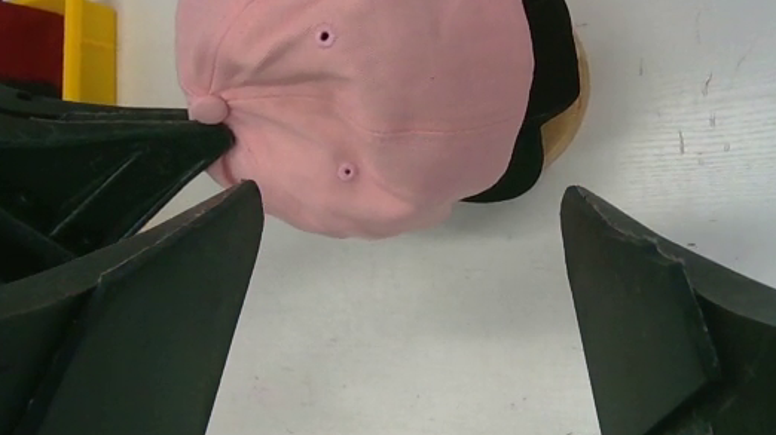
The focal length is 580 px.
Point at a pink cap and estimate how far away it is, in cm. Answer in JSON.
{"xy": [363, 58], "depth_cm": 22.2}
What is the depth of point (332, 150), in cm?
24.9
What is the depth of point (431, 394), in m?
0.463
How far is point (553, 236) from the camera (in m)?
0.431
